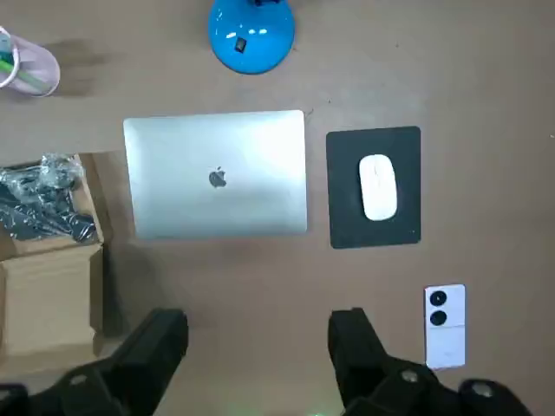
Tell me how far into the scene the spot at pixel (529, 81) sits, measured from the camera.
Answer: 22.0 in
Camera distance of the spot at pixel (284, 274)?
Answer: 24.2 in
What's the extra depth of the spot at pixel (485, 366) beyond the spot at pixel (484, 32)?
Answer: 3.9 in
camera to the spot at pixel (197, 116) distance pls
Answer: 22.2 in
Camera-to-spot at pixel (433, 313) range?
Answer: 24.6 in
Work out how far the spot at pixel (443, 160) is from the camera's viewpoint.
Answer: 22.9 in
